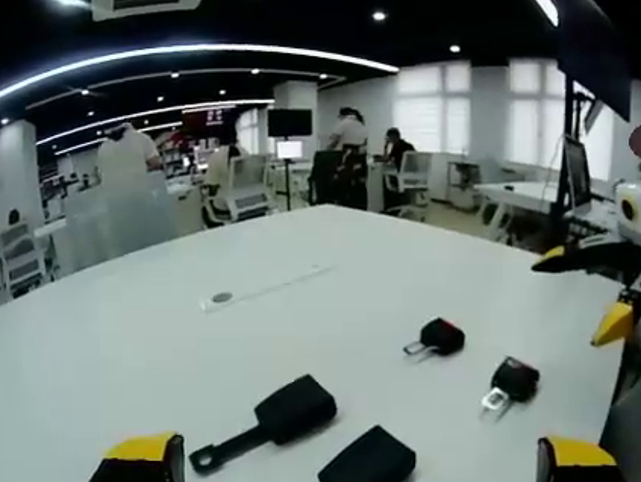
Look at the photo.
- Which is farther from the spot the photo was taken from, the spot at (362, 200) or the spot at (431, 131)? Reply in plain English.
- Of the spot at (362, 200) and the spot at (431, 131), the more remote from the camera is the spot at (431, 131).
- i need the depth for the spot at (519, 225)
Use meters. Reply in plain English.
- In camera coordinates, the spot at (519, 225) has a depth of 2.13m.
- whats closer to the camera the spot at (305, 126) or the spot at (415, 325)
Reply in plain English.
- Of the spot at (415, 325) and the spot at (305, 126), the one nearer the lens is the spot at (415, 325).
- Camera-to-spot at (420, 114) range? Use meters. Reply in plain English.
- The spot at (420, 114) has a depth from the camera of 4.59m.
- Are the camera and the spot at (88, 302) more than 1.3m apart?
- no
